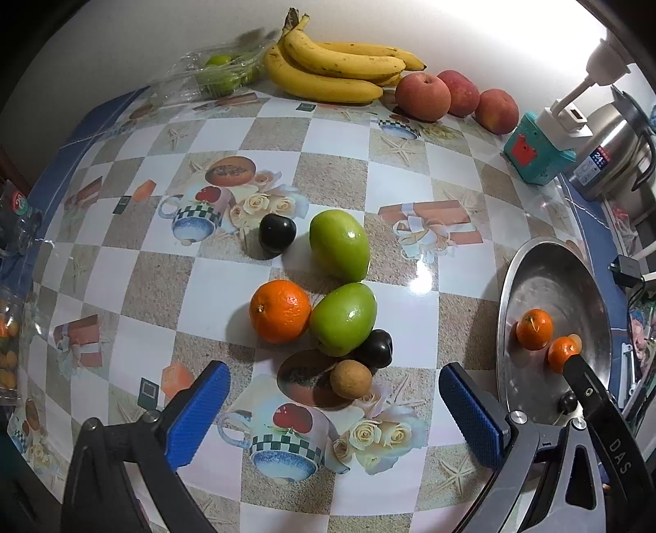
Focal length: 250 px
Quick check: the small brown longan wider than 70 mm? Reply YES or NO. -> NO.
